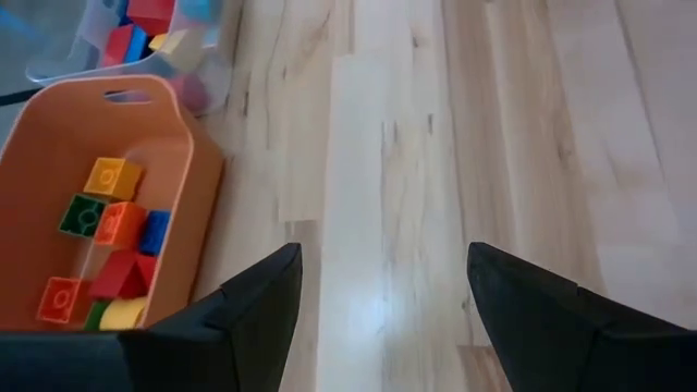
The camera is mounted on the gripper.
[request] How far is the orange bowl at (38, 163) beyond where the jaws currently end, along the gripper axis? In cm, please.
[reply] 16.9 cm.
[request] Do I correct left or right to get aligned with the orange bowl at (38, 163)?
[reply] Left.
